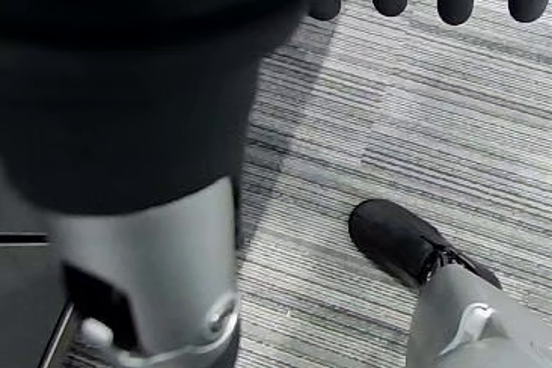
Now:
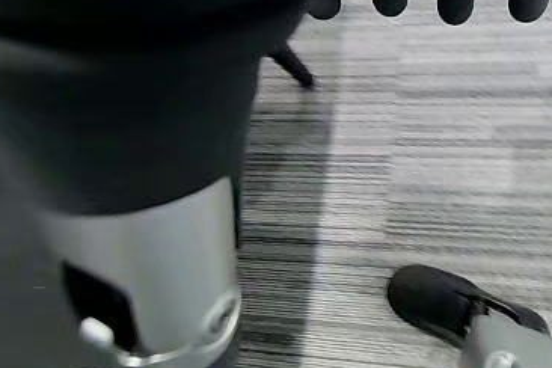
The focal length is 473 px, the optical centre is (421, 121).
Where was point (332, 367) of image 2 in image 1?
[274, 278]
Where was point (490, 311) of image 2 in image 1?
[454, 263]
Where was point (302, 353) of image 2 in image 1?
[247, 258]
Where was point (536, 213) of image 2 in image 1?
[520, 180]
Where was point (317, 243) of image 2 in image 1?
[287, 153]
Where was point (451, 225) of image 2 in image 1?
[432, 169]
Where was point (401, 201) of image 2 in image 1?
[386, 134]
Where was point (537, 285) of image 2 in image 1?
[501, 249]
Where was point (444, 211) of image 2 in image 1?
[428, 154]
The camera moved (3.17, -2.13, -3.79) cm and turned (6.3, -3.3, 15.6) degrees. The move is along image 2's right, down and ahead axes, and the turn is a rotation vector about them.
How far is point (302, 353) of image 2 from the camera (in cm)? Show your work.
Same point in image 1: (247, 258)
Lens distortion: small
Without the rotation = (247, 258) rotated by (-6.3, 3.3, -15.6) degrees = (321, 353)
Parallax in x = 321 - 302 = 19 px
Pixels from centre = 321 - 421 = -100 px
Depth = (focal length * move right - pixels from centre * move ahead) / parallax = (473 * 3.17 - (-100) * (-3.79)) / 19 = (1499.41 - 379) / 19 = 1120.41 / 19 = 59.0 cm
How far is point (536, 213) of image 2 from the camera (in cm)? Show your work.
Same point in image 1: (520, 180)
Lens distortion: small
Without the rotation = (520, 180) rotated by (-6.3, 3.3, -15.6) degrees = (570, 201)
Parallax in x = 570 - 536 = 34 px
Pixels from centre = 570 - 421 = 149 px
Depth = (focal length * move right - pixels from centre * move ahead) / parallax = (473 * 3.17 - 149 * (-3.79)) / 34 = (1499.41 - (-564.71)) / 34 = 2064.12 / 34 = 60.7 cm
